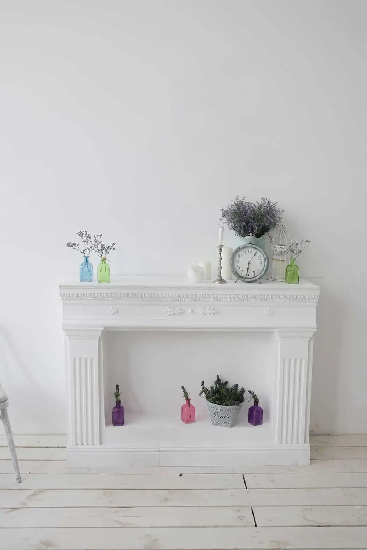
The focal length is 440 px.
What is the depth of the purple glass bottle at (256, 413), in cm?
233.0
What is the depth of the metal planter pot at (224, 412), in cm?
229.3
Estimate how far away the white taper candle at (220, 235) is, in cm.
223.0
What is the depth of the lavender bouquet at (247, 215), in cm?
226.4
